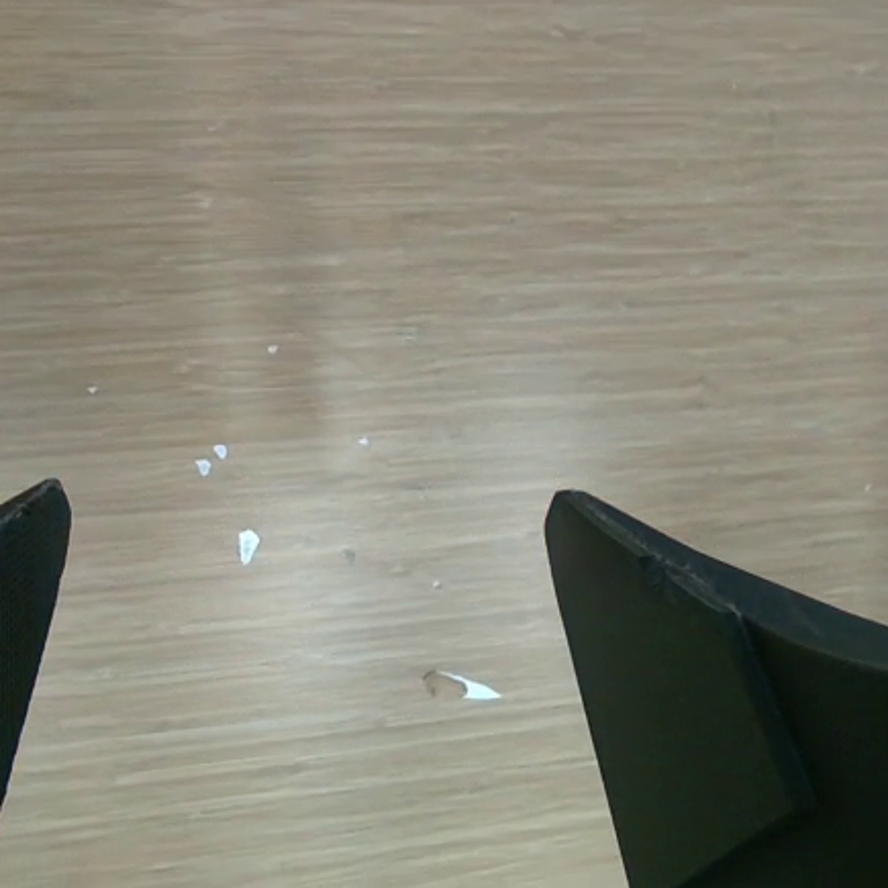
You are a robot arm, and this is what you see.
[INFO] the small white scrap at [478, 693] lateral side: right
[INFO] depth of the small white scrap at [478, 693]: 39 centimeters
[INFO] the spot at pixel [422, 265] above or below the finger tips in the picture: above
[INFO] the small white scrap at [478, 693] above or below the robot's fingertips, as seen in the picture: below
